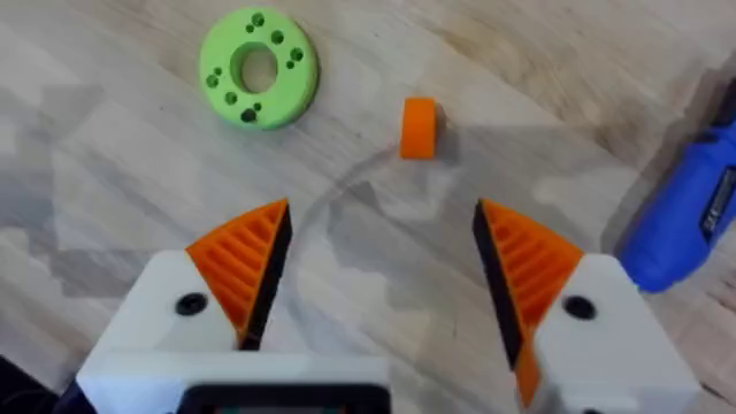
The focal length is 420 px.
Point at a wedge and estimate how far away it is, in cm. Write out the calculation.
Location: (419, 127)
Endpoints: (420, 159), (424, 97)
Apparent size = sqrt((424 - 420)**2 + (159 - 97)**2) = 62 px
Physical size ~ 4.1 cm
Depth = focal length * physical size / apparent size = 420 * 4.1 / 62 = 27.8 cm
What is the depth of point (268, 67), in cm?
33.4
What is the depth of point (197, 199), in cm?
35.4
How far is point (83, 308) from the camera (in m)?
0.376
